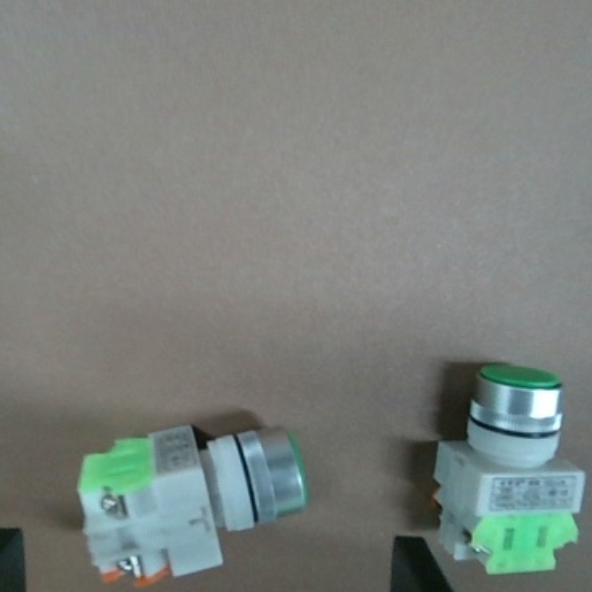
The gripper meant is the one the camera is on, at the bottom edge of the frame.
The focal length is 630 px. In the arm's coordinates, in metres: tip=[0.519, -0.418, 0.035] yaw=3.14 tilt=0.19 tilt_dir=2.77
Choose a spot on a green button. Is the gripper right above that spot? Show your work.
Green button: at (499, 373)
Going straight down, the gripper lands at: (205, 553)
Gap right in the image ≈ 0.101 m
Gap up in the image ≈ 0.041 m
Image right, in the arm's axes = (cos(yaw), sin(yaw)) = (cos(3.14), sin(3.14)) = (-1.000, 0.002)
Image up, in the arm's axes = (-sin(yaw), cos(yaw)) = (-0.002, -1.000)
Move = gap right × image right + gap up × image up = 0.101 × (-1.000, 0.002) + 0.041 × (-0.002, -1.000) = (-0.101, -0.041) m
Goal = tip + move = (0.519, -0.418) + (-0.101, -0.041) = (0.418, -0.459) m
Distance to move = √((-0.101)² + (-0.041)²) = 0.109 m
Lined up (within 0.02 m)? 0.109 ≥ 0.02, so no
